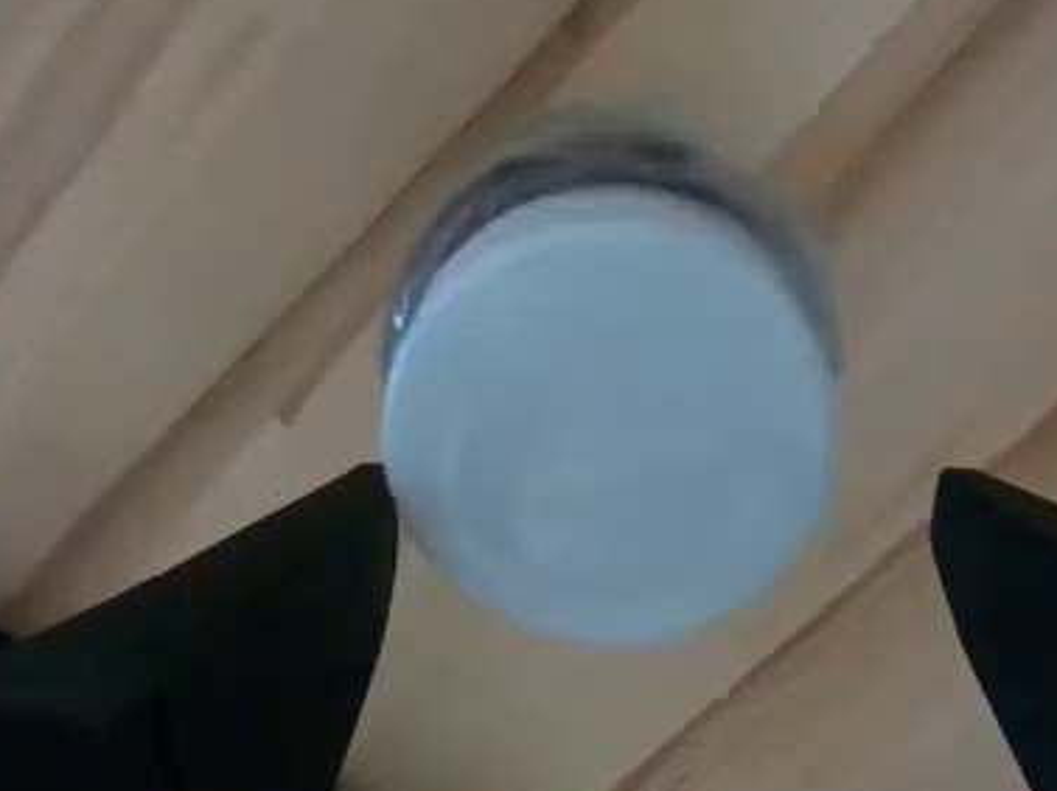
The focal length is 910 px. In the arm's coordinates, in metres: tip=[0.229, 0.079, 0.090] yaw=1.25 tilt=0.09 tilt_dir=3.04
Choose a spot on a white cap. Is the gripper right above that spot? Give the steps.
White cap: at (609, 441)
Spot straight below the gripper: (684, 517)
Error right in the image ~ -0.009 m
Error up in the image ~ 0.014 m
Image right, in the arm's axes = (cos(yaw), sin(yaw)) = (cos(1.25), sin(1.25)) = (0.315, 0.949)
Image up, in the arm's axes = (-sin(yaw), cos(yaw)) = (-0.949, 0.315)
Move = error right * image right + error up * image up = -0.009 * (0.315, 0.949) + 0.014 * (-0.949, 0.315) = (-0.016, -0.004) m
New position = tip + move = (0.229, 0.079) + (-0.016, -0.004) = (0.213, 0.075) m
Distance to move = sqrt((-0.016)**2 + (-0.004)**2) = 0.016 m
Lined up (within 0.02 m)? 0.016 < 0.02, so yes
